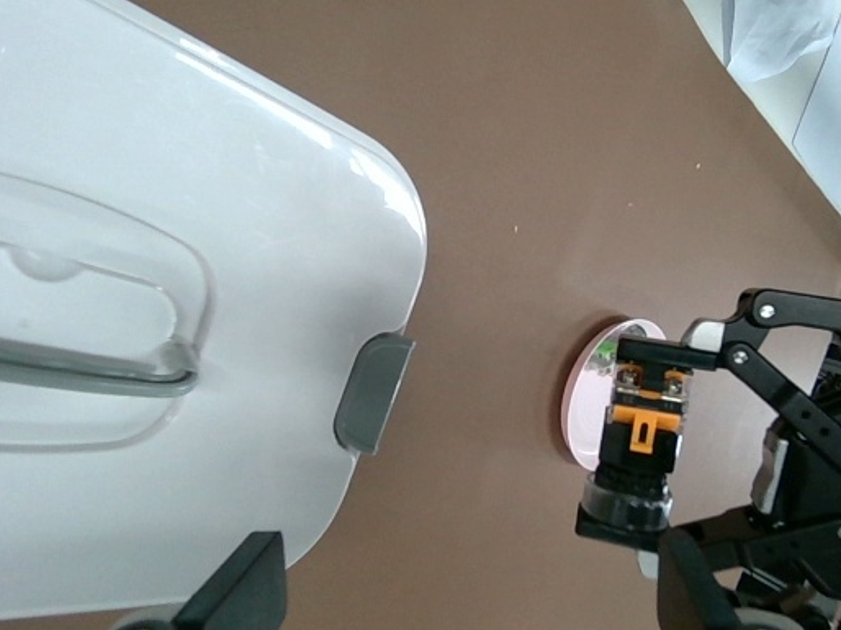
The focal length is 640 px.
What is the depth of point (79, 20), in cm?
21.2
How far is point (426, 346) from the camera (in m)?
0.540
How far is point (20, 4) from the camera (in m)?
0.202
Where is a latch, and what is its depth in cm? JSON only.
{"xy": [372, 393], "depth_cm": 32.6}
